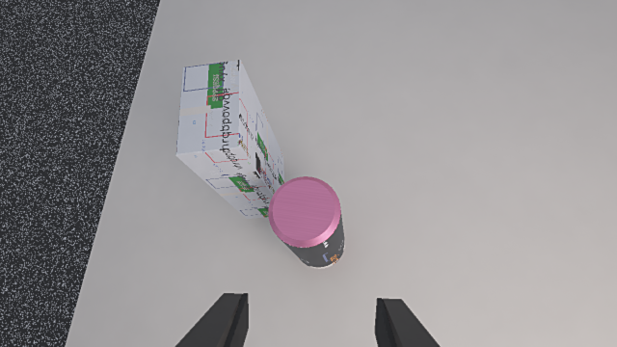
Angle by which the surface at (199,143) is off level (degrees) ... 0°
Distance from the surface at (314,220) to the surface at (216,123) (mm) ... 95 mm
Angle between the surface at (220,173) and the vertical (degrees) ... 0°
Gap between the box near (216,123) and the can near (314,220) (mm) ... 22 mm
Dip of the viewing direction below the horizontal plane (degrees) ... 67°
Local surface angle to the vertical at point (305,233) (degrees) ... 90°
